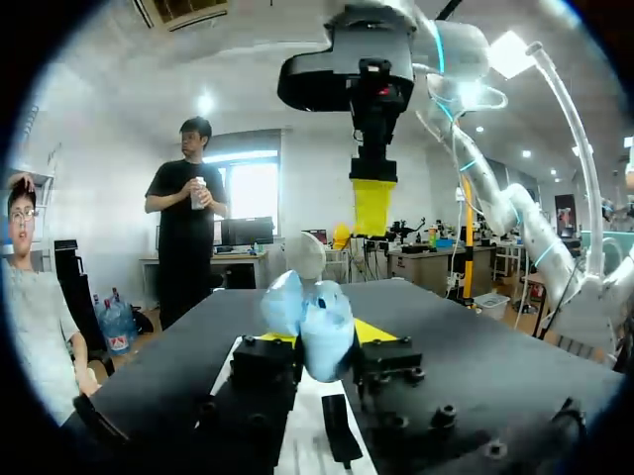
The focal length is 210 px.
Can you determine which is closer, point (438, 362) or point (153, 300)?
point (438, 362)

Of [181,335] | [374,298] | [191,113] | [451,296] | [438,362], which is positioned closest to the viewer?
[438,362]

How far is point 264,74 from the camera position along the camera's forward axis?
1522 mm

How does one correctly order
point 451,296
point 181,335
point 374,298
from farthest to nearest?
1. point 451,296
2. point 374,298
3. point 181,335

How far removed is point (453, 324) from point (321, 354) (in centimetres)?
36.4

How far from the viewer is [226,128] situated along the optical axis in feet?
7.695

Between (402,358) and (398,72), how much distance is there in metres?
0.167

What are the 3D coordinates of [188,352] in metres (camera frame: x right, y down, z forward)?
(-0.228, 0.184, 0.254)

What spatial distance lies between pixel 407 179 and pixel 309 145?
1.514 m

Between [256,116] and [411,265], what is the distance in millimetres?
2490

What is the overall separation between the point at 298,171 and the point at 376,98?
9.133 feet

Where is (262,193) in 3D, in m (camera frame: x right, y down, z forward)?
(-0.895, -0.677, 2.762)

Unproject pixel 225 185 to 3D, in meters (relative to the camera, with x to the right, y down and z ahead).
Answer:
(-1.462, -0.819, 2.697)

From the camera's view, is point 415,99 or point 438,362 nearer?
point 438,362

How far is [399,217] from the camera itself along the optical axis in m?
2.852

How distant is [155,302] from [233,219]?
169.0 centimetres

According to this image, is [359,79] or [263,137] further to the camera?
[263,137]

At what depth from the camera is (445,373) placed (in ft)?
0.642

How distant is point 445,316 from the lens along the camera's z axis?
373mm

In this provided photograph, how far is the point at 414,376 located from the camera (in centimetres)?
6.3

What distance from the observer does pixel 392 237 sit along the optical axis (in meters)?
1.810

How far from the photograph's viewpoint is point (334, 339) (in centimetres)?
8.7

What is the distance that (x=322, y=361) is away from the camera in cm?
8.8
